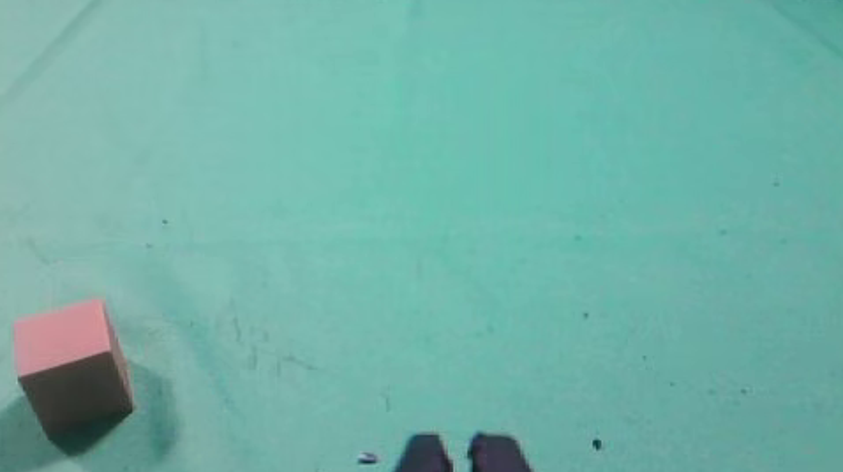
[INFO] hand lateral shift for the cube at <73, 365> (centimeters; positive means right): -12
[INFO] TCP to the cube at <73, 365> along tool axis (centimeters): 15
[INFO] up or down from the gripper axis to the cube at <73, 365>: down
